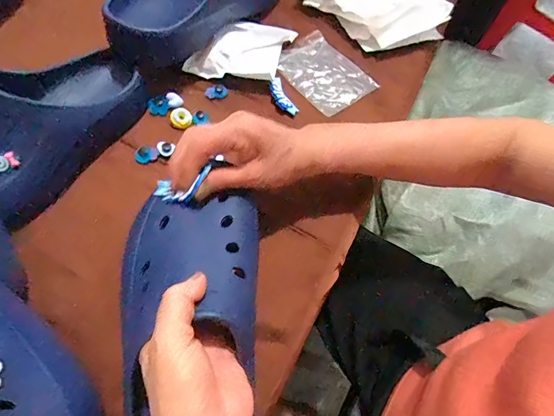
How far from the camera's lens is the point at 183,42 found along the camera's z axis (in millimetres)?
453

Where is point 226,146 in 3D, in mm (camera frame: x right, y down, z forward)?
(-41, -50, 303)

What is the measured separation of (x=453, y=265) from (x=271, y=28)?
54.5cm

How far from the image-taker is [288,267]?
0.370 m

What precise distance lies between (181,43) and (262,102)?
120mm

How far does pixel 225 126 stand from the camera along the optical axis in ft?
1.018

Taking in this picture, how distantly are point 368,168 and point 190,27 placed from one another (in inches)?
10.84

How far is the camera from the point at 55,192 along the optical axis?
38.9cm

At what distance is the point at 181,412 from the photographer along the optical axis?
198 mm

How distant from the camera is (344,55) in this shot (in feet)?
1.610

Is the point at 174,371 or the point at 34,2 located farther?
the point at 34,2

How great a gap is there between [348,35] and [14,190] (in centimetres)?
43.8

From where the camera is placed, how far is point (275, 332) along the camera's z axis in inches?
13.58

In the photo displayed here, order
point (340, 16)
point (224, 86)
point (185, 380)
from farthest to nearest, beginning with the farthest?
1. point (340, 16)
2. point (224, 86)
3. point (185, 380)

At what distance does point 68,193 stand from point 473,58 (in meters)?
1.005

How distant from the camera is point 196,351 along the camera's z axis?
218 millimetres

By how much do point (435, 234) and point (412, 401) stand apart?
0.420 m

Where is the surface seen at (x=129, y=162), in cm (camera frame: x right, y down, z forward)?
(-16.3, -5.0, 41.6)

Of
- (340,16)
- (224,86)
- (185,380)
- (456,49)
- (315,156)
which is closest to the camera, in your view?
(185,380)

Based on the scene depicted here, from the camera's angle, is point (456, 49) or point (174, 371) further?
point (456, 49)

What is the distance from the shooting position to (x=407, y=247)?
0.718 m

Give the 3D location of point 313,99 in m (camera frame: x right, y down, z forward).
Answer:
(0.046, -0.135, 0.461)
